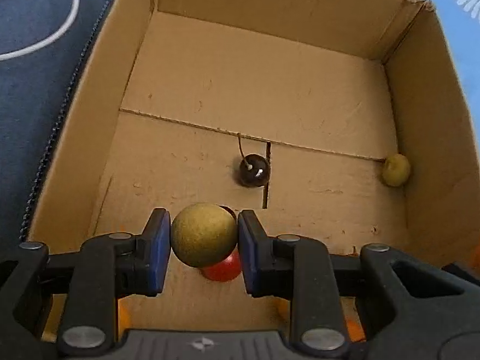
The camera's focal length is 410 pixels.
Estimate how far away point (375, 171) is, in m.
0.350
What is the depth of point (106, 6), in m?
0.351
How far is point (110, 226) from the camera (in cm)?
29.3
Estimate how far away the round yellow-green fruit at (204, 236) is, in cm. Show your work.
Real size ≈ 2.2 cm
Edge pixels: (204, 203), (204, 268)
Size in pixels = 268 - 203 = 65 px
Depth = focal length × real size / size in pixels = 410 × 2.2 / 65 = 13.9 cm
